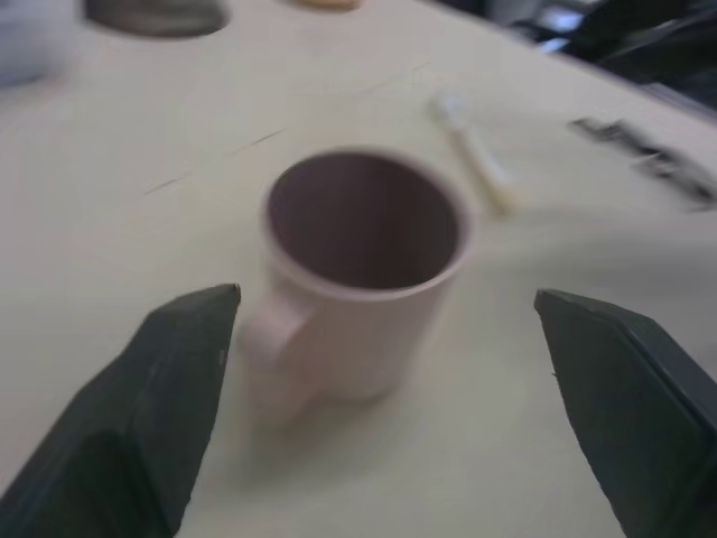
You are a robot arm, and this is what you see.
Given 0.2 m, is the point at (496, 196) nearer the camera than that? no
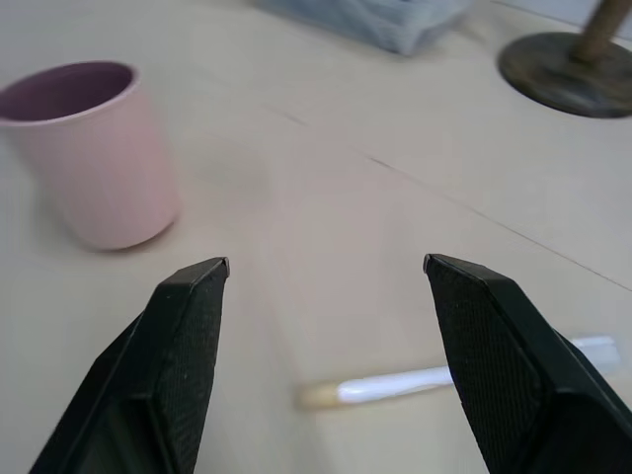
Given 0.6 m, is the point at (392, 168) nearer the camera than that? yes
